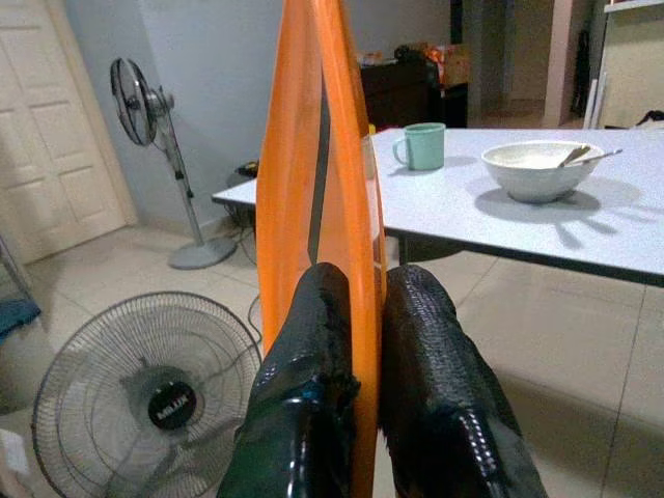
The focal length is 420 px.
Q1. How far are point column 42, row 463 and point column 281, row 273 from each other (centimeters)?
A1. roughly 81.8cm

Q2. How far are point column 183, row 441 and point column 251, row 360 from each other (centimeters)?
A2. roughly 20.0cm

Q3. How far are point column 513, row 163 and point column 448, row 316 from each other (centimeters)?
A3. roughly 63.5cm

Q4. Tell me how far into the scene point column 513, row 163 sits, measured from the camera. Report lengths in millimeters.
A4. 638mm or so.

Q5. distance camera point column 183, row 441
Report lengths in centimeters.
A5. Its depth is about 82.0cm.

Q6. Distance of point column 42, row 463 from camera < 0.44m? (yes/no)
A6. No.

